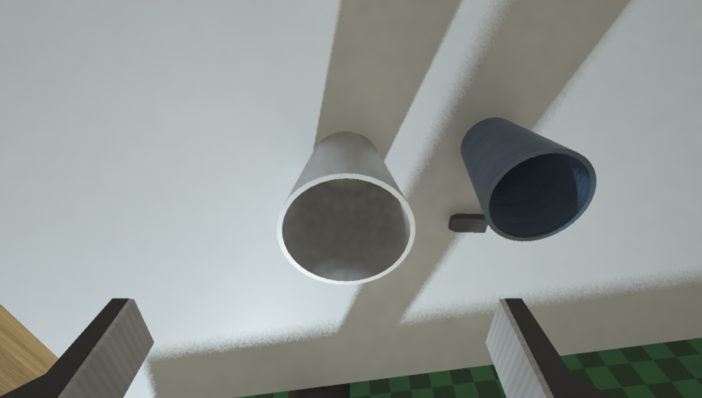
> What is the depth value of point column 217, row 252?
Approximately 332 millimetres.
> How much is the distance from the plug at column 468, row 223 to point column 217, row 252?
Approximately 240 millimetres.
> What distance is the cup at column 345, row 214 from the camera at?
Approximately 273 millimetres.
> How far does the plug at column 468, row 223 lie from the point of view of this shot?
Approximately 308 millimetres.
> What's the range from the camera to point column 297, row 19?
Approximately 228 millimetres.
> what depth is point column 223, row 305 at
Approximately 371 millimetres.
